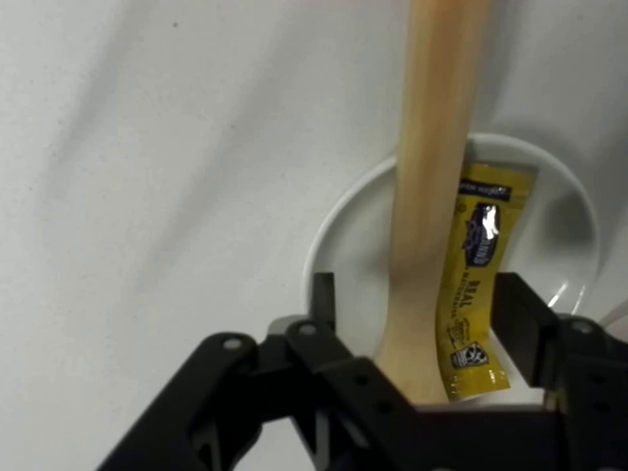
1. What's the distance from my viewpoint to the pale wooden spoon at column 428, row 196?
About 17.1 cm.
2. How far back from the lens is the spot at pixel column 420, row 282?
Roughly 18.8 cm from the viewpoint.
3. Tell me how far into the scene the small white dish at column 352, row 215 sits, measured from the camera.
18.6 cm.
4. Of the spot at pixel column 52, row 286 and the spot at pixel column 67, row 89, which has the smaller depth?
Going with the spot at pixel column 67, row 89.
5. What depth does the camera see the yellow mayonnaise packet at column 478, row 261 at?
I'd estimate 18.3 cm.
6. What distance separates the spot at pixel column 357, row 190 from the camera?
17.9 cm, roughly.
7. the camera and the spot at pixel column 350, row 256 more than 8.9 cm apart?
yes
